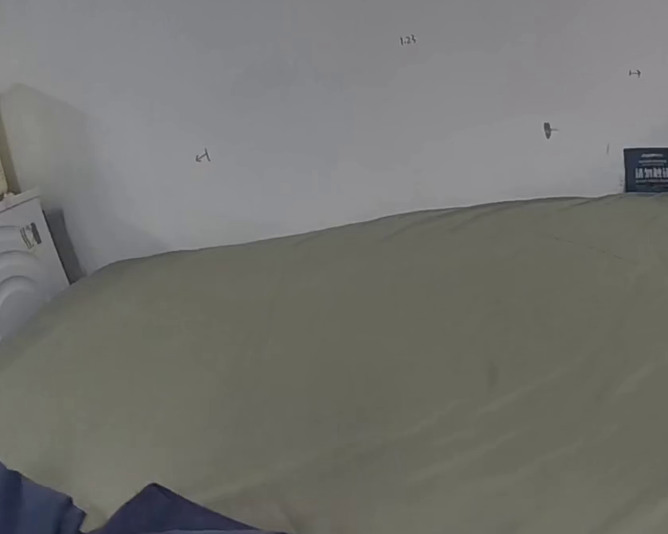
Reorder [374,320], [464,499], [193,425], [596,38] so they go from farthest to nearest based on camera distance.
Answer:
[596,38]
[374,320]
[193,425]
[464,499]

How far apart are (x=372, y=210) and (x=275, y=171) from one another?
303mm

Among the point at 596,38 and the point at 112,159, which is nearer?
the point at 596,38

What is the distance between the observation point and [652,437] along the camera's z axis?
29.0 cm

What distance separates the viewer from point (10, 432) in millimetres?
534

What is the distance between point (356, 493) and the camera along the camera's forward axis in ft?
1.055

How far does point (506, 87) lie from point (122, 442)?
3.825 feet

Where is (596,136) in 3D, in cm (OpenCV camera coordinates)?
(70.1, -38.8, 108.3)

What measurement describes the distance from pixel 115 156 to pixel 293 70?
0.651 metres

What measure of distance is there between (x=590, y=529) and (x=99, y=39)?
5.498ft

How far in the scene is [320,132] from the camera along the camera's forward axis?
1240 mm

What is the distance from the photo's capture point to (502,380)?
0.415m

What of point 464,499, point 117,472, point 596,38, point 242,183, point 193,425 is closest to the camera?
point 464,499

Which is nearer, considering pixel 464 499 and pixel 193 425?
pixel 464 499

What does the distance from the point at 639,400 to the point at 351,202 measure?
3.355 feet

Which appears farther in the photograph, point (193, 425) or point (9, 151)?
point (9, 151)

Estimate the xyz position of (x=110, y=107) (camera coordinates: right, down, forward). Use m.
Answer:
(-0.725, -0.538, 1.330)

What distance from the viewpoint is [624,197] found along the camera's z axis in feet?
3.278

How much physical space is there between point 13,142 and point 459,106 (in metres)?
1.569

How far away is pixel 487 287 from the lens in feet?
2.063

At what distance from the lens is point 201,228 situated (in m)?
1.405

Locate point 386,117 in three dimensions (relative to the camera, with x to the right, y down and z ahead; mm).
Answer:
(133, -410, 1192)

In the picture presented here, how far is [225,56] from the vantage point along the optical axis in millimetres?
1217
